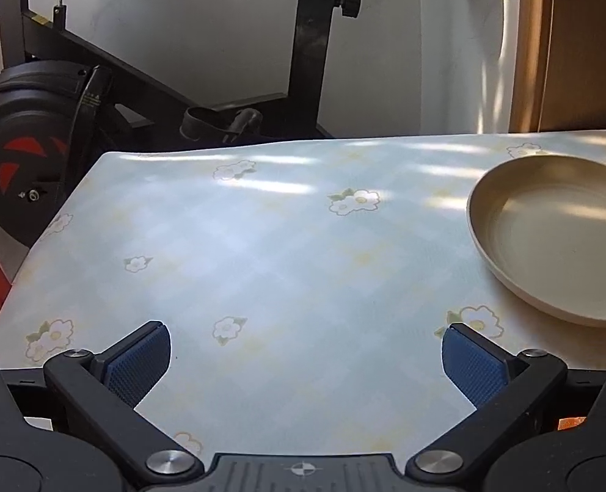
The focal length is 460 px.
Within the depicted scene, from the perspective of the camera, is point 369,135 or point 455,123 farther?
point 369,135

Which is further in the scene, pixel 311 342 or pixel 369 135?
pixel 369 135

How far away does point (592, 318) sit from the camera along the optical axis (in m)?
0.242

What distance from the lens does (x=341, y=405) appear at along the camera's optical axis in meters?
0.257

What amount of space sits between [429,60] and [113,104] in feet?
2.314

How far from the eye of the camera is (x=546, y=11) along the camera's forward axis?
16.05 inches

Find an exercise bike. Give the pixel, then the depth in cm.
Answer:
(134, 79), 76.7 cm

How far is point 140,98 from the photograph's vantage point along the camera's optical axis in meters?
0.792

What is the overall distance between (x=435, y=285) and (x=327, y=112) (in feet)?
2.903

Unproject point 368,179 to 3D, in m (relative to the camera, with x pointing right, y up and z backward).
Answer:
(0.061, 0.062, -0.425)

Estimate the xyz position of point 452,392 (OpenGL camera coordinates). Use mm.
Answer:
(89, -88, -253)

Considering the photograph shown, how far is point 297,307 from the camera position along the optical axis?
318 millimetres

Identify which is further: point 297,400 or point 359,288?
point 359,288

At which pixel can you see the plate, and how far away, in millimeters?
(580, 238), 325 millimeters

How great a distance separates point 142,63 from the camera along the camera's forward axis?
3.354ft

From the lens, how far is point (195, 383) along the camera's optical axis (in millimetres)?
277

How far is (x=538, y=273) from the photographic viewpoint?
1.001 ft

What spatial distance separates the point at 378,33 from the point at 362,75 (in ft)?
0.377

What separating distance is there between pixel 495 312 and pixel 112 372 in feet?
0.846
